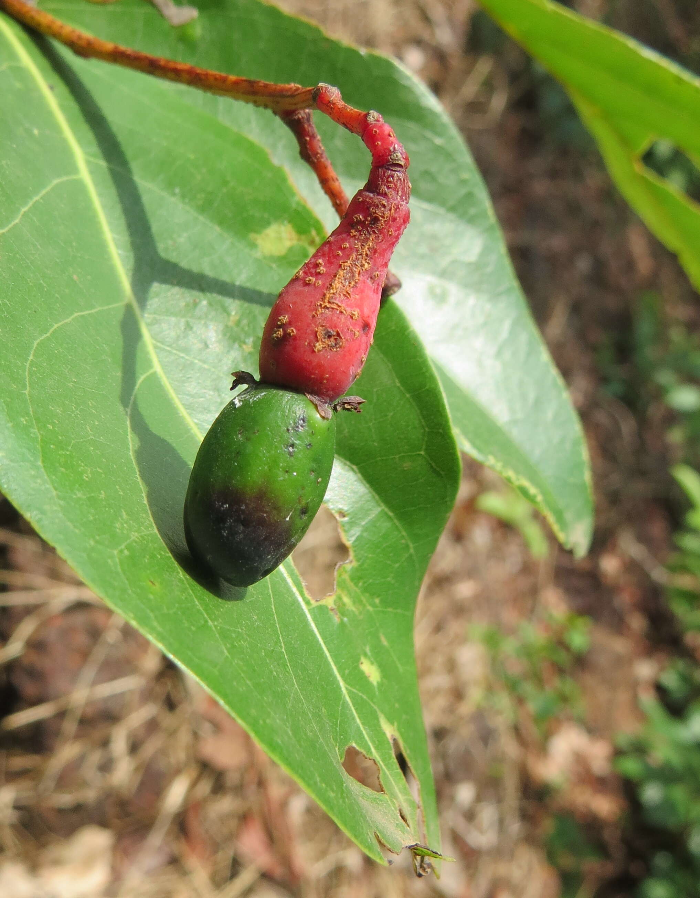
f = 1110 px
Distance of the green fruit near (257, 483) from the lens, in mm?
75 mm
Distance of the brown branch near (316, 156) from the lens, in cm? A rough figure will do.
9 cm
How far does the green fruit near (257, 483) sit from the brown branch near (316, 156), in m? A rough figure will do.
0.03 m
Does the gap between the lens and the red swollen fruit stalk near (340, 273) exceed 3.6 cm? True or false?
True
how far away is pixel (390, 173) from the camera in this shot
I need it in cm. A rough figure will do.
8 cm
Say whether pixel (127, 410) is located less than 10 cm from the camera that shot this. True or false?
True
